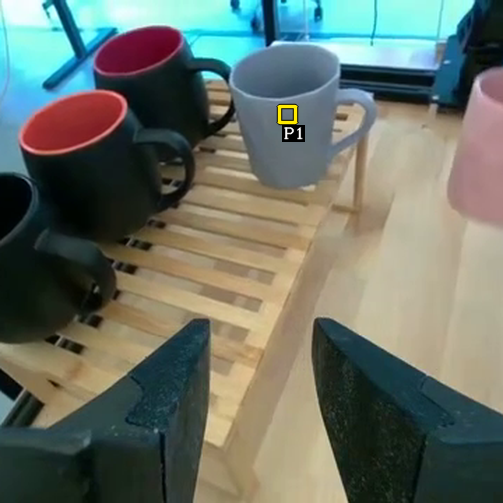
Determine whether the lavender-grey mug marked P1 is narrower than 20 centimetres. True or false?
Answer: true
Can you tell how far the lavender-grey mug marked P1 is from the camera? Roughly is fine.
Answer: The lavender-grey mug marked P1 sits about 34 centimetres away.
